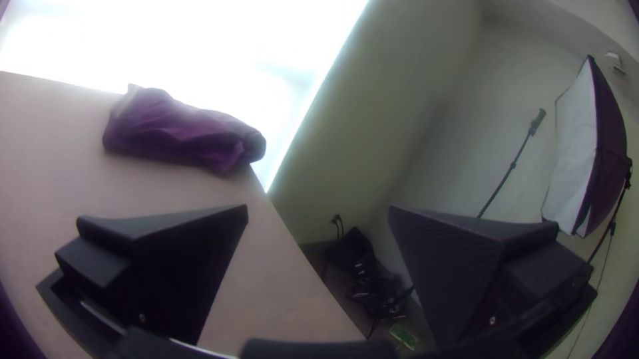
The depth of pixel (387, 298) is 116.8 cm.
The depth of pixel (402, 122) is 116.6 cm.
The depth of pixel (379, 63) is 88.9 cm.
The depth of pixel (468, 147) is 115.4 cm.
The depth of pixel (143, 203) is 20.0 cm.
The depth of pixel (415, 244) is 7.9 cm.
